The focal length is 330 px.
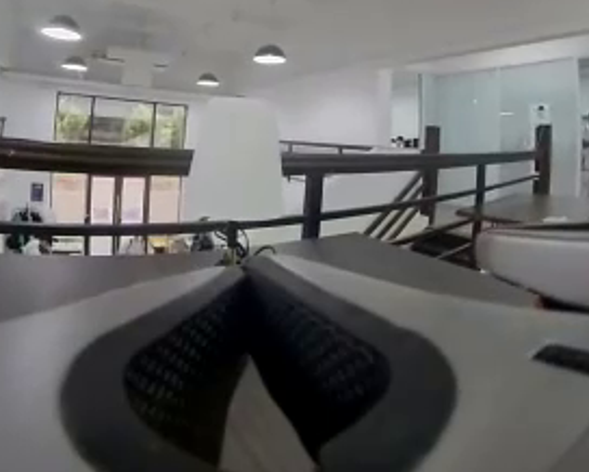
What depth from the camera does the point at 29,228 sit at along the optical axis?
69.6 cm

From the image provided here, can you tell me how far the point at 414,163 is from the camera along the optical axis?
1522 mm

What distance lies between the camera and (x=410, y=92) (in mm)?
5018

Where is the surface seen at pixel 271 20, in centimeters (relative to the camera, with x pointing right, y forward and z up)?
(-28.9, 479.6, 367.0)

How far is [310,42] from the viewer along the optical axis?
4.96m

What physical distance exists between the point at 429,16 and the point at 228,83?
4.05 meters

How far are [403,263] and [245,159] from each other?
2.027 feet

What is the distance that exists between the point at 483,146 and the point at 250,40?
4.44 m

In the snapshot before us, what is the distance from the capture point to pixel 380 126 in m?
4.76

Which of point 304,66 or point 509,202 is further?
point 304,66

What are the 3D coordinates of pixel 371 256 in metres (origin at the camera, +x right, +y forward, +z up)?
(0.215, 0.971, -0.062)

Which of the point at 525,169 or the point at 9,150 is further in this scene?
the point at 525,169

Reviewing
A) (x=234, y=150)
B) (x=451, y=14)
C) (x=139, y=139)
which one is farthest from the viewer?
(x=139, y=139)

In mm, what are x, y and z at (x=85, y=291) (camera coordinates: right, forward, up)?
(-390, 582, -132)

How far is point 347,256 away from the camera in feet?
3.16

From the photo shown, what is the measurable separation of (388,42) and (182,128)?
4.25 metres

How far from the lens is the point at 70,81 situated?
474.9 centimetres

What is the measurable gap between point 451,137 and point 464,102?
1.951 ft

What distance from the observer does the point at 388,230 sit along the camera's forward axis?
376.0 centimetres

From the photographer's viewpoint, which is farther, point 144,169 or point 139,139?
point 139,139

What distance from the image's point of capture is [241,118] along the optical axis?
46.0 centimetres

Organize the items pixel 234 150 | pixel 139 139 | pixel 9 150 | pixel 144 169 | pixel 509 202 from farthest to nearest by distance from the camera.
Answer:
pixel 139 139 → pixel 509 202 → pixel 144 169 → pixel 9 150 → pixel 234 150

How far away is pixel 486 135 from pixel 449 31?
1.86 metres
